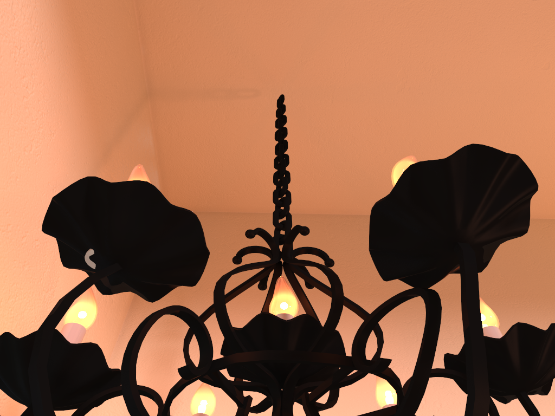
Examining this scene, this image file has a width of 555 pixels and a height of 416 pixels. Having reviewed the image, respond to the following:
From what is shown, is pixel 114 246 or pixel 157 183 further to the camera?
pixel 157 183

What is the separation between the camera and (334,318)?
465 mm

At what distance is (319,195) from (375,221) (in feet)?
3.69

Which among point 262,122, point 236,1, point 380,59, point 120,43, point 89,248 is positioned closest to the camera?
point 89,248

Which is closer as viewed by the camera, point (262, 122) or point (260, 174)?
point (262, 122)

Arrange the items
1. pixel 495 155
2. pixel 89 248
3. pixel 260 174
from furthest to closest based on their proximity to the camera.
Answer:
pixel 260 174 → pixel 89 248 → pixel 495 155

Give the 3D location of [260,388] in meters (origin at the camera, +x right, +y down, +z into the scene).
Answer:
(-0.02, 0.17, 0.50)

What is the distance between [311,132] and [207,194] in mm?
377

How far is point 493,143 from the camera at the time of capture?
1379 millimetres

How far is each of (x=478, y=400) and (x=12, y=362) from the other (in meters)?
0.43

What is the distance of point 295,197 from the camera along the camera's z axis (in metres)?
1.50

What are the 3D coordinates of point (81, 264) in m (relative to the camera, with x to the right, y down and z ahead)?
(-0.17, 0.03, 0.41)

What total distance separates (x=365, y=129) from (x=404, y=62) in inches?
8.1

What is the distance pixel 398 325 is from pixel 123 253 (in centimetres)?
89

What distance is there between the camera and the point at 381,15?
1.17 metres

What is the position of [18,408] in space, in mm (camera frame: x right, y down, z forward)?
(-358, 250, 662)

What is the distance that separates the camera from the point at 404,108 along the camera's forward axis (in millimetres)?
1314

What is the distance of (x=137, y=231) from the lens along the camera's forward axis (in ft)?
1.23

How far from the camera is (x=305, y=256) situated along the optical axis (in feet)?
4.43

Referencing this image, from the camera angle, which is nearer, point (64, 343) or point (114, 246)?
point (114, 246)

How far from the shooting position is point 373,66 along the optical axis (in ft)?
4.09

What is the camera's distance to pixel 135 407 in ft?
1.10

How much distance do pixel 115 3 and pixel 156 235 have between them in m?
0.85
